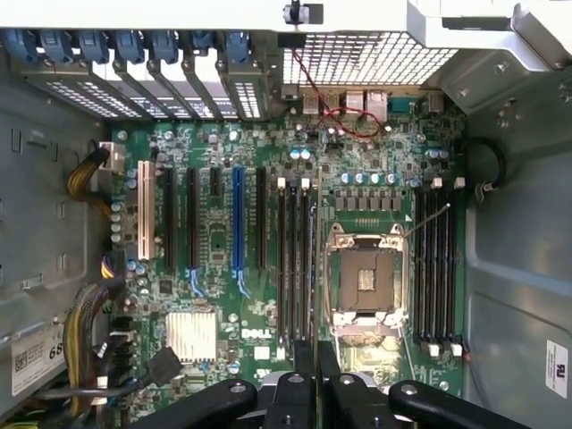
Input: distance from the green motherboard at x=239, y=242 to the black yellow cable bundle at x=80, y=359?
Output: 0.145m
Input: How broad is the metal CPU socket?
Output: 0.049m
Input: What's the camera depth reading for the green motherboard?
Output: 0.312m
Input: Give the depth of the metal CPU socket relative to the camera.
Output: 0.322m
